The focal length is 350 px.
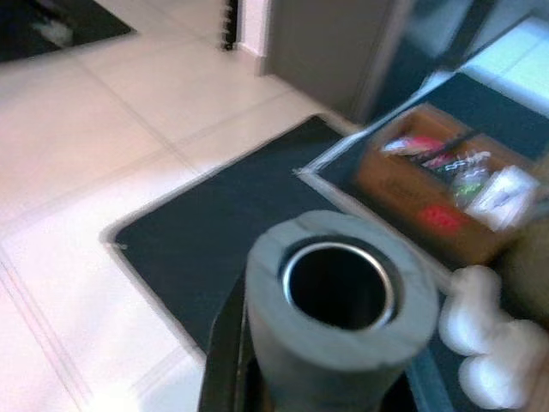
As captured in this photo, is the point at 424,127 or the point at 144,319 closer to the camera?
the point at 144,319

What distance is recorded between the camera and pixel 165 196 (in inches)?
39.99

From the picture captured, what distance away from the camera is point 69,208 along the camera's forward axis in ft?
3.127

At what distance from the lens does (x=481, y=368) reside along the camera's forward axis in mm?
817

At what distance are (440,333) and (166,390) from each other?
65.2cm

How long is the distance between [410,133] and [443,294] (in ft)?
1.888

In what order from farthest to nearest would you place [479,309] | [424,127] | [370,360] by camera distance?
1. [424,127]
2. [479,309]
3. [370,360]

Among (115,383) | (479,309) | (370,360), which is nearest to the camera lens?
(370,360)

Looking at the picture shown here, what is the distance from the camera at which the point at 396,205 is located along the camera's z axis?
106.5 centimetres

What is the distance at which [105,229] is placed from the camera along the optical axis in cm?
92.5

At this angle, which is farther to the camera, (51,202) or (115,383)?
(51,202)

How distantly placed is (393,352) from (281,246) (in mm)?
29

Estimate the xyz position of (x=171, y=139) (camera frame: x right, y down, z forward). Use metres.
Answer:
(-0.346, -0.206, 1.171)

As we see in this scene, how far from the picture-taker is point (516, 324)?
896 mm

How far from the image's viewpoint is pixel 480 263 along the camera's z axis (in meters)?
0.967

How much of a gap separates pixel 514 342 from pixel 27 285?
1190 millimetres

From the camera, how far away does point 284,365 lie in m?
0.071

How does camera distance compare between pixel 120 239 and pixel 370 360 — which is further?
pixel 120 239

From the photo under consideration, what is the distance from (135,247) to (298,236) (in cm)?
91.9

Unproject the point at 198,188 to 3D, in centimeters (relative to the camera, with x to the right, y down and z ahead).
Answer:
(-22.9, -3.8, 104.6)

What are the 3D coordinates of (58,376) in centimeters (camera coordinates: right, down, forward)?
(-44.6, 36.2, 71.6)

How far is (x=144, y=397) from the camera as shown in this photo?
0.709 metres

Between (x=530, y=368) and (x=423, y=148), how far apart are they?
0.660 m
